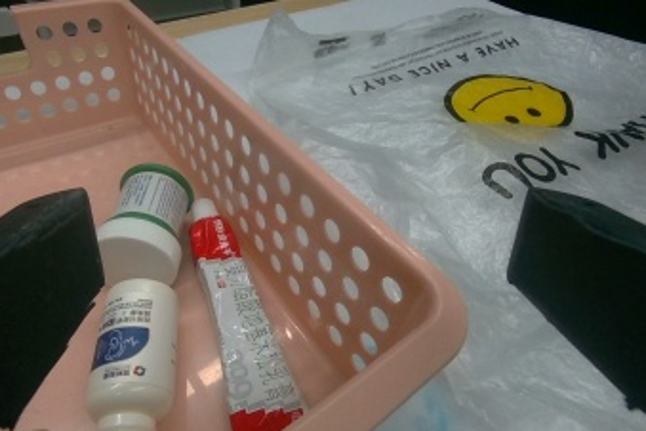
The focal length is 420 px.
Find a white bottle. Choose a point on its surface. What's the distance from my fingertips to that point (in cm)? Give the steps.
Where the fingertips would meet: pixel (302, 211), depth: about 10.8 cm
White bottle: pixel (130, 386), depth: about 14.5 cm
Forward = object depth - fingertip depth = 14.5 - 10.8 = 3.7 cm
Right of the fingertips: about -5.9 cm
Down from the fingertips: about 6.0 cm
Distance = sqrt(forward^2 + right^2 + down^2) = sqrt(3.7^2 + (-5.9)^2 + 6.0^2) = 9.2 cm
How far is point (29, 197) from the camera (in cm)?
25.0
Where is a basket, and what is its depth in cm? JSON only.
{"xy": [113, 103], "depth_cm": 29.9}
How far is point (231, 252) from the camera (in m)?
0.204
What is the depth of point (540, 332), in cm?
20.0
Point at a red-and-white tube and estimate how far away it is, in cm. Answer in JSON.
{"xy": [265, 403], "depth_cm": 16.0}
